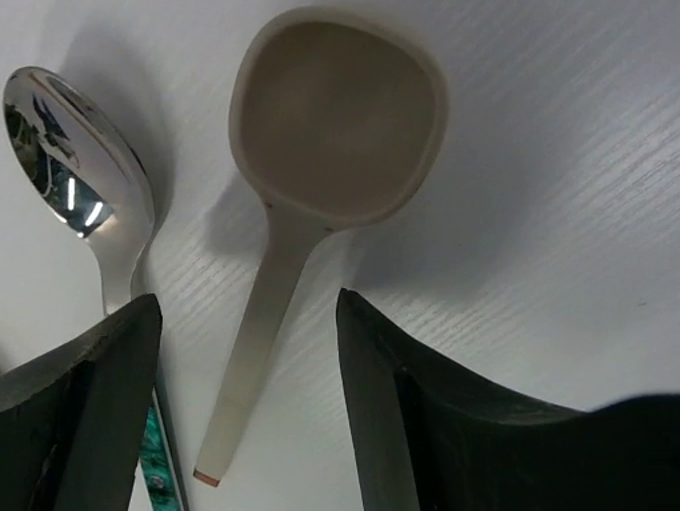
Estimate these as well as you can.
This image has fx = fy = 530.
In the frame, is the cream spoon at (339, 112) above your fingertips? Yes
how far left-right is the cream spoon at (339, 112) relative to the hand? Right: 2.2 cm
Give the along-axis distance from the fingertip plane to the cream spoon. 2.0 cm
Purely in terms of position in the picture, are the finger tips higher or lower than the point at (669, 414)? Higher
